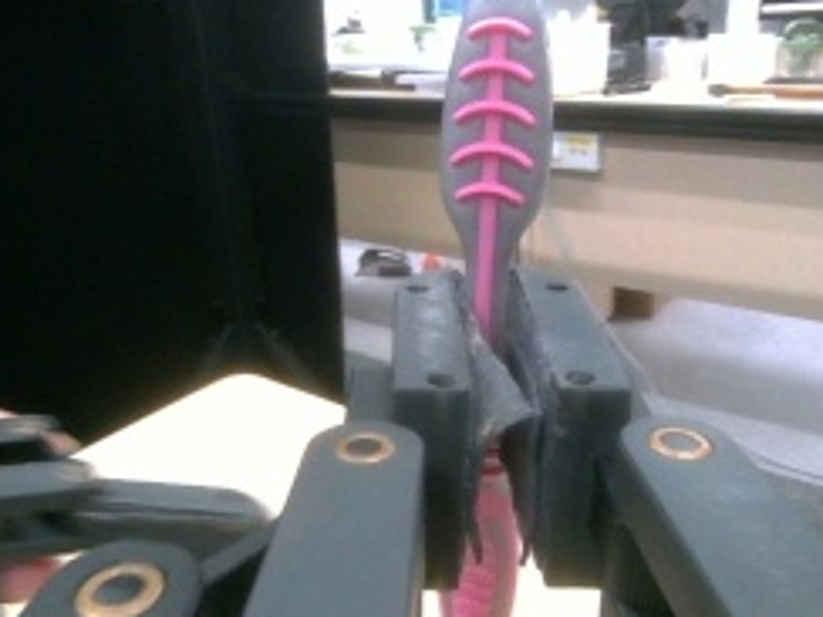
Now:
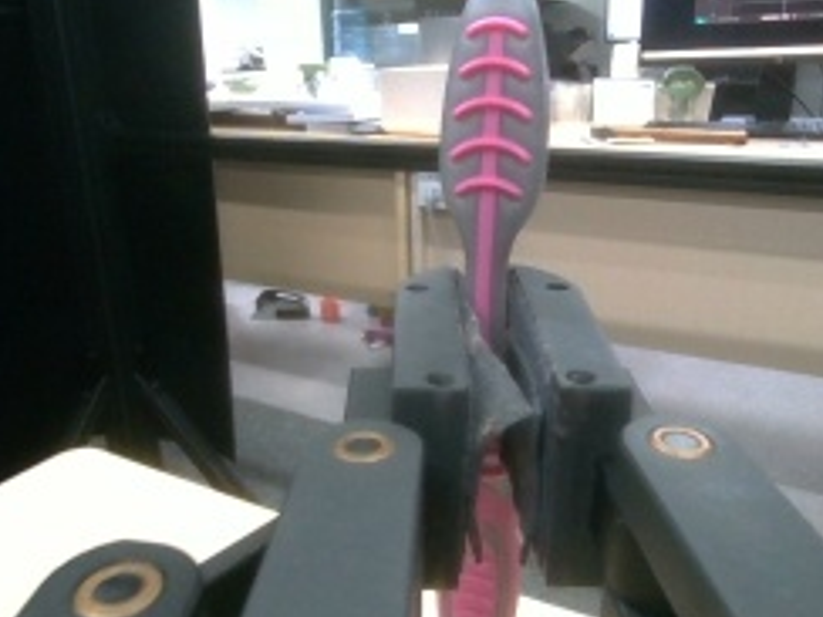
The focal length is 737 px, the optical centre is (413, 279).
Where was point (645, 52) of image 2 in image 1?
[766, 5]
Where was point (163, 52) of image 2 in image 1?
[288, 15]
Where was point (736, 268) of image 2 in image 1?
out of view
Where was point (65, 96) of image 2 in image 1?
[197, 59]
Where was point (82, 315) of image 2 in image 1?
[209, 266]
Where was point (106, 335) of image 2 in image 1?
[231, 285]
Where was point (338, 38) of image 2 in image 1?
out of view
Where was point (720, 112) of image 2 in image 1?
out of view
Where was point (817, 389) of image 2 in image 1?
out of view
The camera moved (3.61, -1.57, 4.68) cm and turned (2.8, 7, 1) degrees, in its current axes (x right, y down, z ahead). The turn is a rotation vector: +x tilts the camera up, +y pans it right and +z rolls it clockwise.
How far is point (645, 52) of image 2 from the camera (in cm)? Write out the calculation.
Same point in image 1: (766, 5)
Lens distortion: small
With the camera's turn undone = (766, 5) rotated by (-2.8, -7, -1) degrees = (652, 52)
Disparity in x = 652 - 645 = 7 px, too small to triangulate
Depth by eye ≈ 168.6 cm
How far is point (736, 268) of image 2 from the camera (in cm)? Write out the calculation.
Same point in image 1: out of view, so can't triangulate
Depth by eye ≈ 135.1 cm
